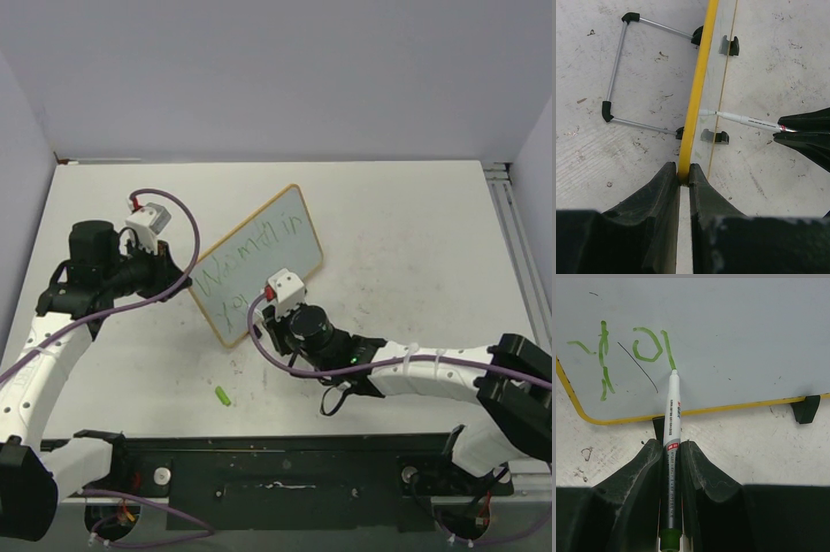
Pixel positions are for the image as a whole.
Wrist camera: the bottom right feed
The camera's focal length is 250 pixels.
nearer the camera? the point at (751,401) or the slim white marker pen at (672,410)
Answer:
The slim white marker pen at (672,410)
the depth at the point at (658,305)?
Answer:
154 millimeters
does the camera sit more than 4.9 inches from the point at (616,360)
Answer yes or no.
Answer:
Yes
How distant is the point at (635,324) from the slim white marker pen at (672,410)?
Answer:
62 millimeters
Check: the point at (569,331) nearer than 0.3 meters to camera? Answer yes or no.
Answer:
Yes
